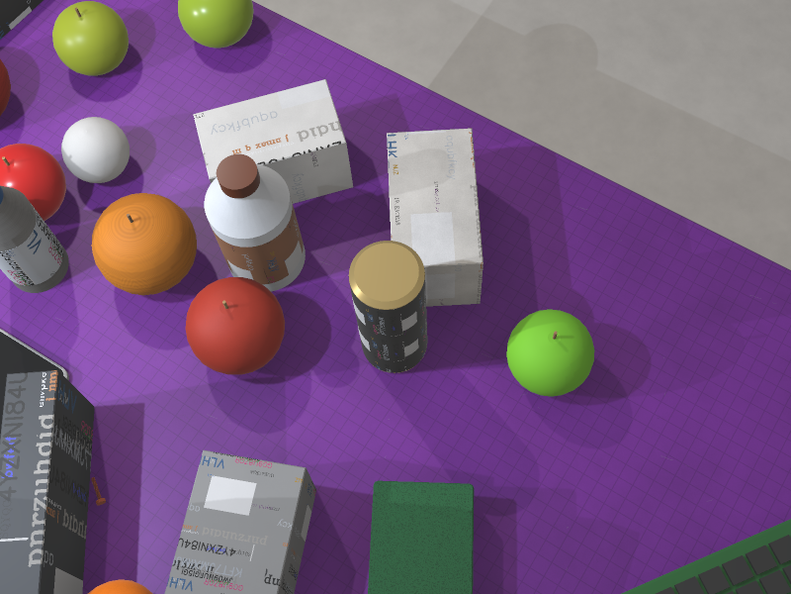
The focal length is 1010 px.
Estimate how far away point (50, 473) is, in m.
0.703
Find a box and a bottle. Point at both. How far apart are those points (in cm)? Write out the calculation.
Box: pixel (438, 210), depth ≈ 78.4 cm
Bottle: pixel (255, 223), depth ≈ 75.3 cm
Difference across the image ≈ 13.8 cm
Depth difference = 78.4 − 75.3 = 3.1 cm
Total distance = √(difference across the image² + depth difference²) = √(13.8² + 3.1²) = 14.1 cm
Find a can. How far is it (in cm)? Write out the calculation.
Position in the image: (390, 305)
Edge pixels: (354, 308), (425, 304)
Apparent size = √((425 − 354)² + (308 − 304)²) = 71 px
True size ≈ 5.1 cm
Distance from the camera = focal length × true size ÷ apparent size = 1010 × 5.1 ÷ 71 = 72.5 cm
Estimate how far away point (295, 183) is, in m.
0.851
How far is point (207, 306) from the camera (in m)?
0.766
